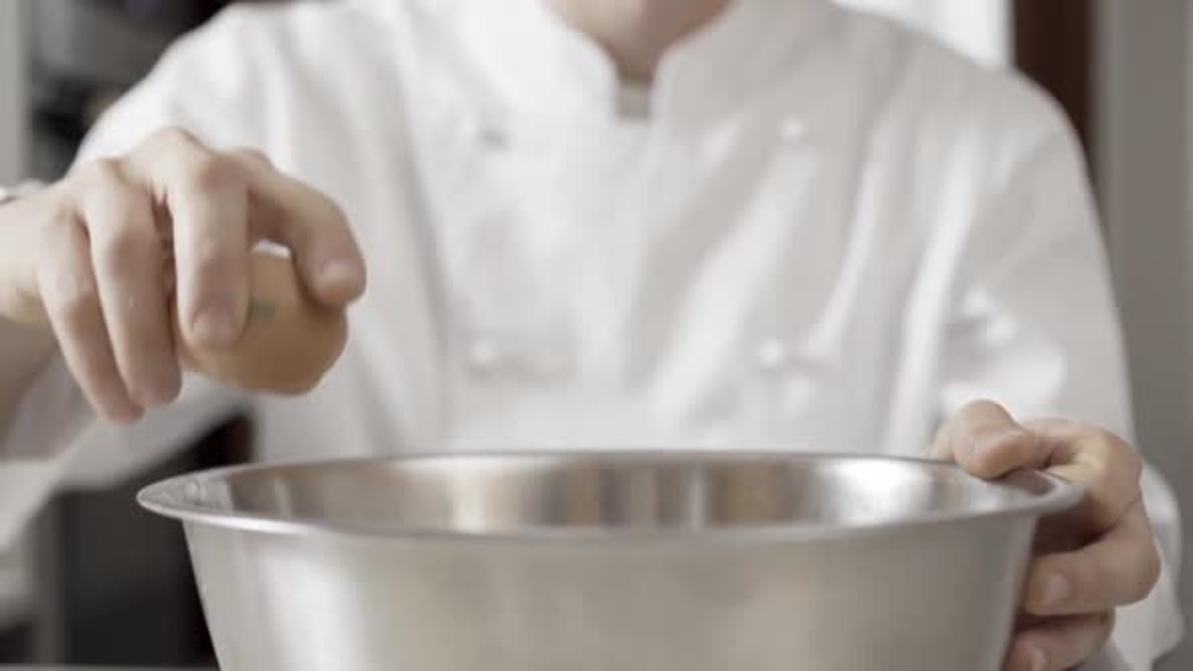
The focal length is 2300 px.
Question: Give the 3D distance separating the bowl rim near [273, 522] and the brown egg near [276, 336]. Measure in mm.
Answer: 184 millimeters.

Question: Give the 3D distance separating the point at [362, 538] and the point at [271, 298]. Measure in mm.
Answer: 193 millimeters.

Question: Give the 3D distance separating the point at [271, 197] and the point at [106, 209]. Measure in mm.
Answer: 59 millimeters.

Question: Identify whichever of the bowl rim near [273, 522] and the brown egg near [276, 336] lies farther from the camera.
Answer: The brown egg.

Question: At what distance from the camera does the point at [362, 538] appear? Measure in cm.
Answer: 56.2 centimeters.

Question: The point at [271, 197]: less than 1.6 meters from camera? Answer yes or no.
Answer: Yes.

